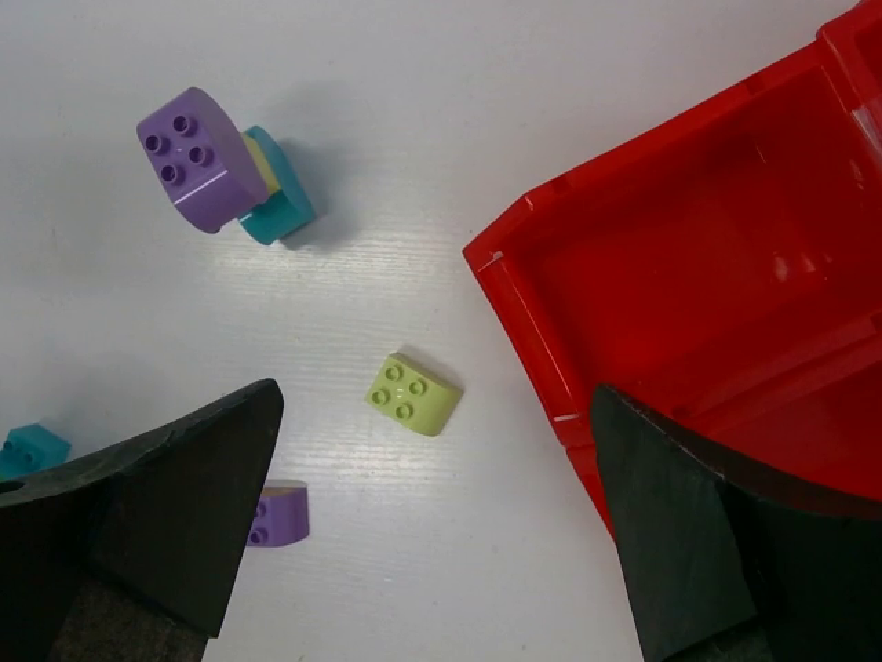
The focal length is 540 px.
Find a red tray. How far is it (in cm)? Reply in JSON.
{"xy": [696, 269], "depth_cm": 29.9}
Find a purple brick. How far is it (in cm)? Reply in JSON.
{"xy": [195, 145], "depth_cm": 24.0}
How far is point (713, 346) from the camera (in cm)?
29.7
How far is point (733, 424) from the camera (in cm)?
22.6
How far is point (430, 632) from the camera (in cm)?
33.1
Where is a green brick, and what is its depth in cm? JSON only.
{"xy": [408, 393], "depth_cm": 31.3}
